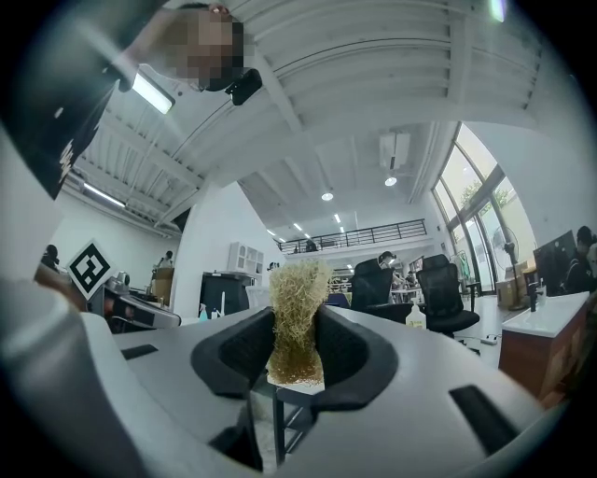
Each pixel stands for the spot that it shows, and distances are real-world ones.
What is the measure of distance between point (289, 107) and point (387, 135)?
13.296 ft

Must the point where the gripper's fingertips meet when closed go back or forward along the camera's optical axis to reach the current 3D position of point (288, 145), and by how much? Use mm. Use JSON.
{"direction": "forward", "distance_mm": 1302}

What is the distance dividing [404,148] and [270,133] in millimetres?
4657

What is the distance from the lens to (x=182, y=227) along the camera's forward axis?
3.042 m

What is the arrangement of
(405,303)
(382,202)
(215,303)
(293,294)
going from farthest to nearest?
1. (382,202)
2. (215,303)
3. (405,303)
4. (293,294)

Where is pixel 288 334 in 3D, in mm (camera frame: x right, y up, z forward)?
(-6, -72, 90)

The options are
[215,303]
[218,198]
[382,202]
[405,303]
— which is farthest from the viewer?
[382,202]

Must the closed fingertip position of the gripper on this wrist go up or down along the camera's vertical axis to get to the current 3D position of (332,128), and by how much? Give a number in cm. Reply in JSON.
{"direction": "up", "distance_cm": 113.5}

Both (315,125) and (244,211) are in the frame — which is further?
(244,211)

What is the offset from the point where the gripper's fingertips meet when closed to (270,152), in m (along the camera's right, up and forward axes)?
(-0.290, 1.011, 1.386)

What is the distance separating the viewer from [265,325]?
86mm

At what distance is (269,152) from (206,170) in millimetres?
1184

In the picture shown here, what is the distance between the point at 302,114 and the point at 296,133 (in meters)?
0.241

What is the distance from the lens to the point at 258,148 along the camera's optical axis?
1.536 meters

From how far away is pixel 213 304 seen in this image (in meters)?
1.411

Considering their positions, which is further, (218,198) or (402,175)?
(402,175)

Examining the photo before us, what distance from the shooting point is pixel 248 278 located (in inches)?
66.91

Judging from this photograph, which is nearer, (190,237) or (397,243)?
(190,237)

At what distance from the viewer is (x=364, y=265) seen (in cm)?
145.0

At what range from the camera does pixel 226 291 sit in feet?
4.802

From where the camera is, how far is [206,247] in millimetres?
1698

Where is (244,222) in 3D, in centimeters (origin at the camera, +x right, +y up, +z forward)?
(-137.6, 33.1, 362.3)

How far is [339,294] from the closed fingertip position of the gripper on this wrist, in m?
1.953

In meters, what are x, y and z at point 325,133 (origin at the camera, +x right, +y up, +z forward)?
(0.294, 1.044, 1.262)

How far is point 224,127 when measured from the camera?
51.91 inches

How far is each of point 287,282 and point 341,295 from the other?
1.941 meters

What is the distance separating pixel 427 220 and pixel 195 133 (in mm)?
7420
